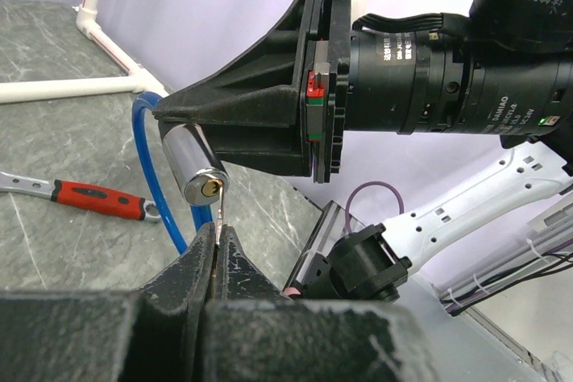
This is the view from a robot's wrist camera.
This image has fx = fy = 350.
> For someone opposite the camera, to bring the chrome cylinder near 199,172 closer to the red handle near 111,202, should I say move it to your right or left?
Right
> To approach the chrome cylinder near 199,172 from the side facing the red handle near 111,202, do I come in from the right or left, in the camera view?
Left
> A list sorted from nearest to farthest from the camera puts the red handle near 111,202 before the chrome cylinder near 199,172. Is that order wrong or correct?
Wrong
